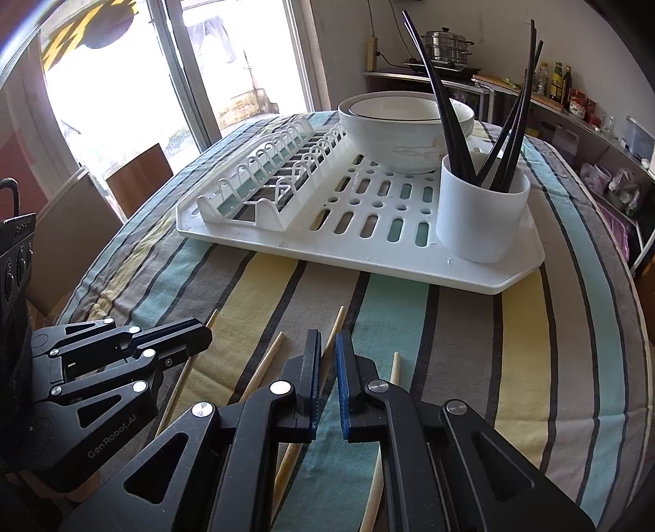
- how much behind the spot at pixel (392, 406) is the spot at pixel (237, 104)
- 2.525 m
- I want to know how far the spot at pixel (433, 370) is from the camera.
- 0.134 m
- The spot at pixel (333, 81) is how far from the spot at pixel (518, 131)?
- 1.327 m
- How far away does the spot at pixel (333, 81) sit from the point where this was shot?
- 1.062 m
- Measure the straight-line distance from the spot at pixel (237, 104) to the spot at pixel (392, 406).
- 3.586 m
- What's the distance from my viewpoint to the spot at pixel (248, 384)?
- 0.147 m
